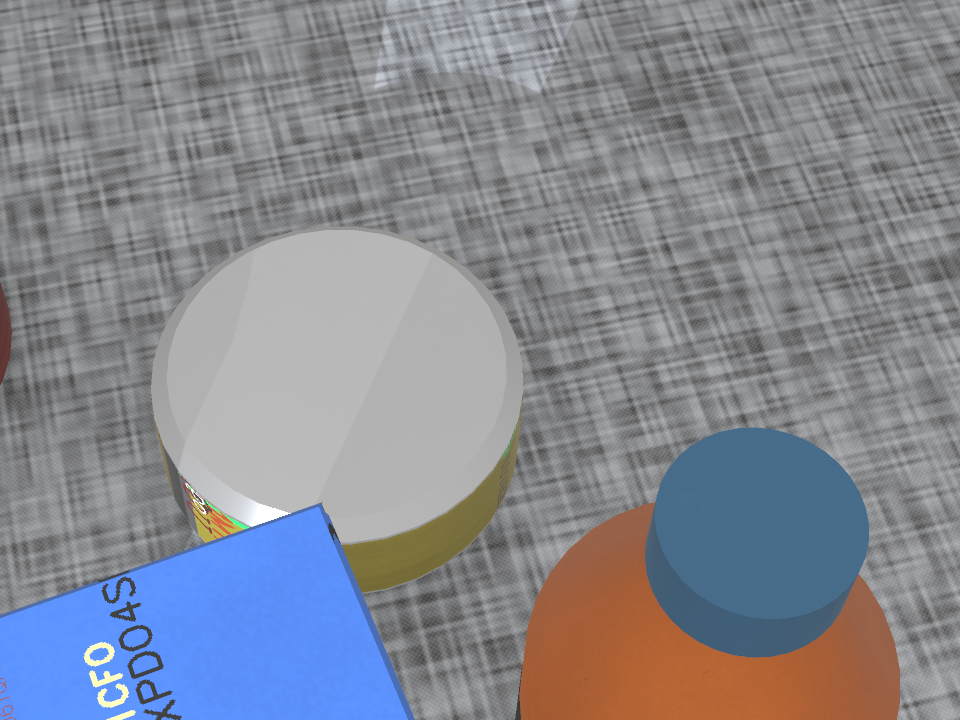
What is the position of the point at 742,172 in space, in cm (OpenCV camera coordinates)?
(7.0, -5.0, 50.7)

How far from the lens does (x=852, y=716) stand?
288mm

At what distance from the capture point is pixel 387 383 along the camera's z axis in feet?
1.401

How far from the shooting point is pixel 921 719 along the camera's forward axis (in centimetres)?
42.5

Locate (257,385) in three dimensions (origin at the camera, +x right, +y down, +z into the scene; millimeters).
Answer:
(-50, 6, 426)

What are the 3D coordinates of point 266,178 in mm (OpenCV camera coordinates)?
(-57, -48, 501)

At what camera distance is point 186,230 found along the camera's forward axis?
0.491 m

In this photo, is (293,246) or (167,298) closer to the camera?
(293,246)

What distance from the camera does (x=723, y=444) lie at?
0.270 m

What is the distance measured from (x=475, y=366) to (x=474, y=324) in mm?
11

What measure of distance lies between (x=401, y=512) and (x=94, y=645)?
0.211 metres

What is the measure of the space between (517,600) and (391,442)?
0.166ft

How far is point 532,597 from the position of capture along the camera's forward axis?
0.438 metres

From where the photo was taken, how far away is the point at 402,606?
43.6 cm

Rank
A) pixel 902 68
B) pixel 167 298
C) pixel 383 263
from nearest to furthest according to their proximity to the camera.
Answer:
pixel 383 263 → pixel 167 298 → pixel 902 68

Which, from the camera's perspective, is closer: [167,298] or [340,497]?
[340,497]

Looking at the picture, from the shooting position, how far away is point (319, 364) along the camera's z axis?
16.89 inches

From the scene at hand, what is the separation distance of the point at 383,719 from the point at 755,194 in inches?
12.85

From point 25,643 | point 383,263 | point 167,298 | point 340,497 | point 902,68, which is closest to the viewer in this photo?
point 25,643

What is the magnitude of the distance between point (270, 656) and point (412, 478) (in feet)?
0.698

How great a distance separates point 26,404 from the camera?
46.1 cm

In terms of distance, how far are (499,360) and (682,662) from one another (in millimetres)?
164
